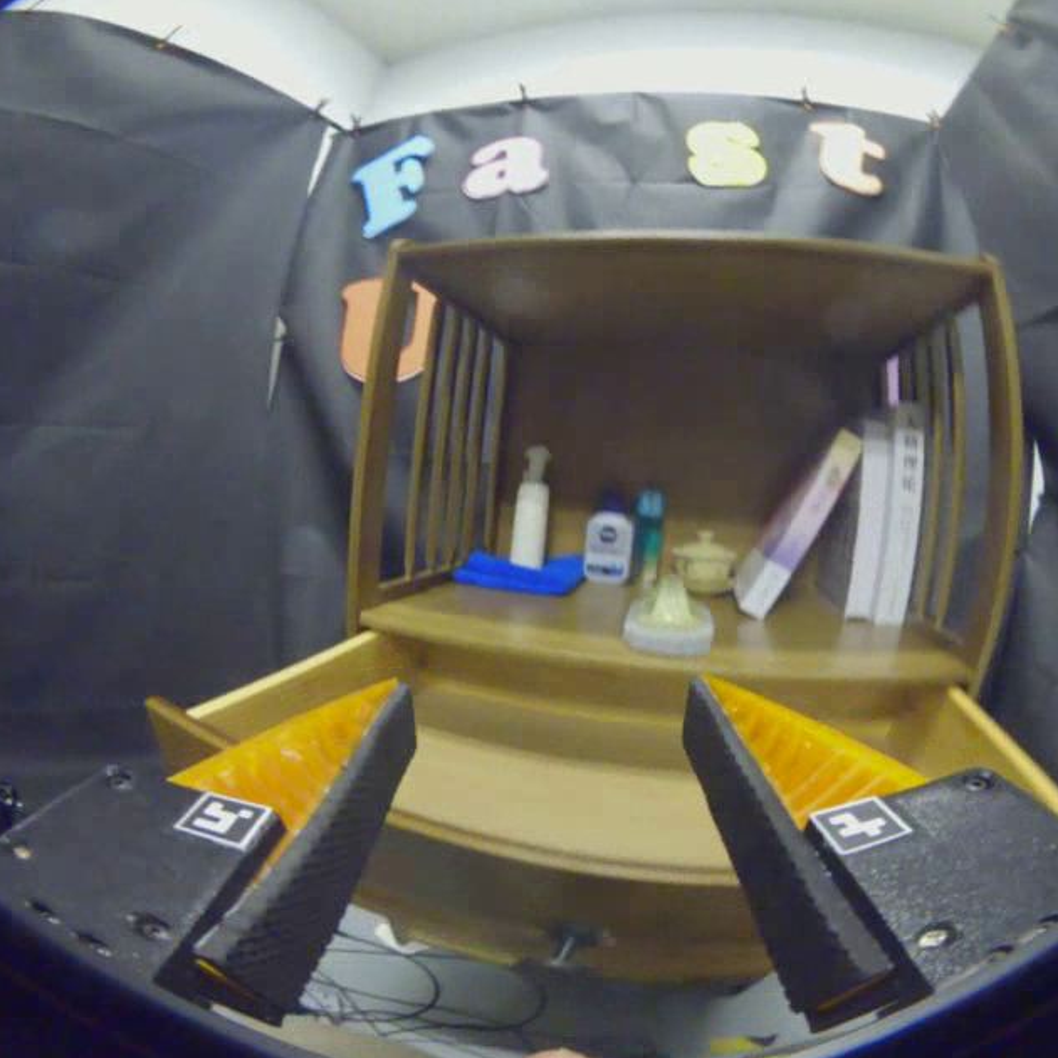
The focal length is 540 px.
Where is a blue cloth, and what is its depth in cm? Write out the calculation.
Location: (492, 573)
Endpoints: (456, 571), (581, 575)
Span in pixels = √((581 − 456)² + (575 − 571)²) = 125 px
Real span ≈ 15.0 cm
Distance = focal length × real span / span in pixels = 540 × 15.0 / 125 = 64.8 cm
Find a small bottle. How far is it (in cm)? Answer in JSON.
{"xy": [605, 528], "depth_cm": 70.3}
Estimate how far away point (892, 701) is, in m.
0.395
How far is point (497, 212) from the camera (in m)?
1.204
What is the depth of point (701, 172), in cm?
111.3
